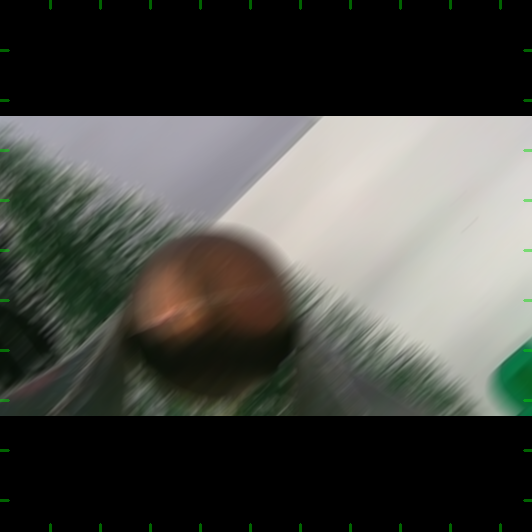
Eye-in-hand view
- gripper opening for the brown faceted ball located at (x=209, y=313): 0.05 m
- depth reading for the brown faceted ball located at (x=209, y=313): 0.13 m
